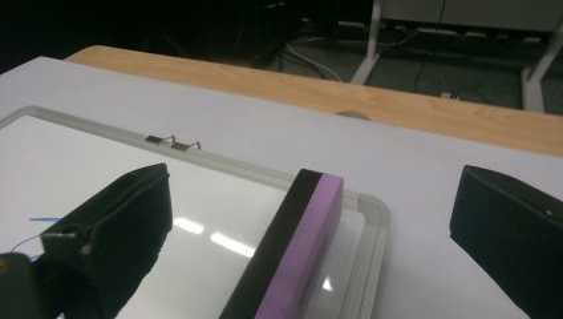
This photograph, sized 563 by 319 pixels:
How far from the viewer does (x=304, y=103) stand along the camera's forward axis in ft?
1.22

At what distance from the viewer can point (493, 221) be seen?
76 mm

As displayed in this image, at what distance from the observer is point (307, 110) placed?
0.33 metres

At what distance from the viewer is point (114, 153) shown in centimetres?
28.8

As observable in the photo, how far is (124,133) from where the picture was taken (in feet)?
1.01

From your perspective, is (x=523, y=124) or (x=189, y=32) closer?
(x=523, y=124)

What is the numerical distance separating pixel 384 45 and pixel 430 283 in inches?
73.76

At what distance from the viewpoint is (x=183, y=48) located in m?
1.51

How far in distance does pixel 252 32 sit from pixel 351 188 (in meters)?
1.47

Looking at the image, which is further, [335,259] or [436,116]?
[436,116]

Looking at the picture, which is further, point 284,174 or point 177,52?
point 177,52

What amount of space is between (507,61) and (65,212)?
2.01 meters

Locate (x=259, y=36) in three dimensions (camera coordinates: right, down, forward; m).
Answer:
(-0.114, -0.654, 1.538)

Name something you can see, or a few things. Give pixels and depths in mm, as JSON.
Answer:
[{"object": "eraser", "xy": [299, 253], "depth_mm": 147}]

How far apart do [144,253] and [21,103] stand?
18.53 inches

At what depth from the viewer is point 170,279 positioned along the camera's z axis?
19.5 cm

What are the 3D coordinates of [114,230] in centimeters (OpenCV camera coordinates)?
(-3.5, 1.5, 6.1)

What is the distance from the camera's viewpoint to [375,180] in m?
0.25
